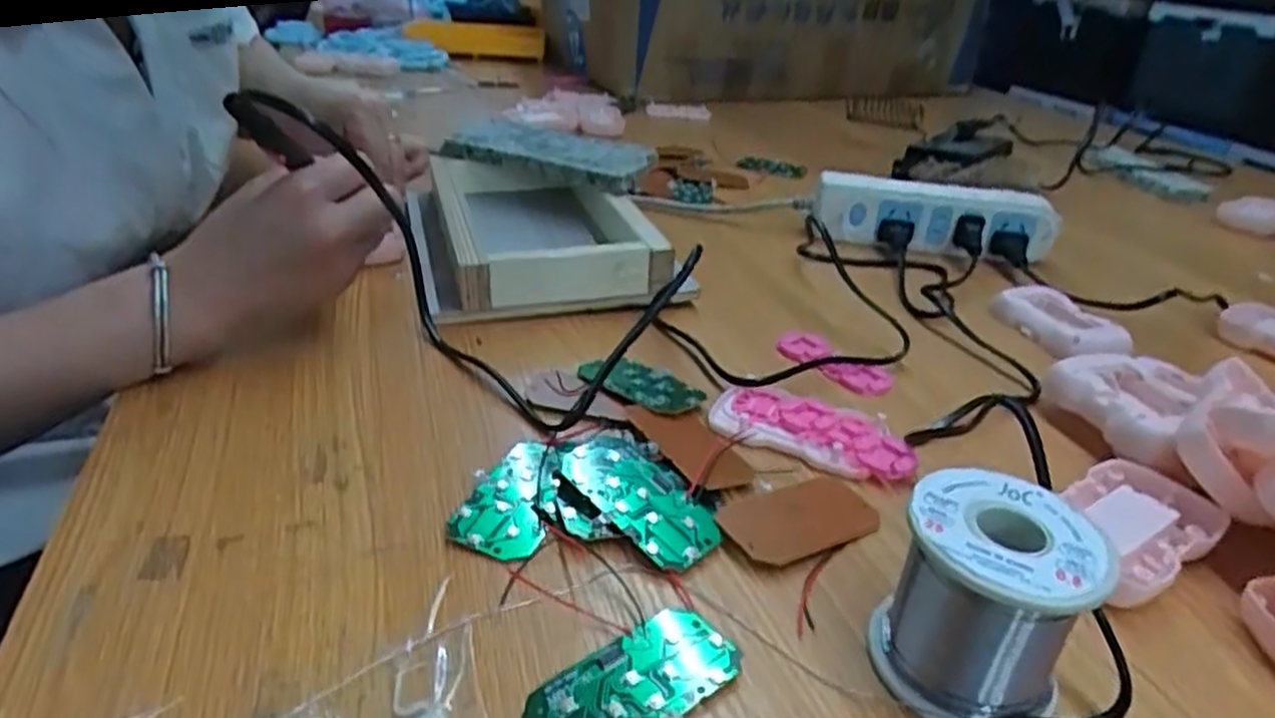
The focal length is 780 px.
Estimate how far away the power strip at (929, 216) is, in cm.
64.7
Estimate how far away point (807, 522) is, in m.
0.339
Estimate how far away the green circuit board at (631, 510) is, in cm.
33.7
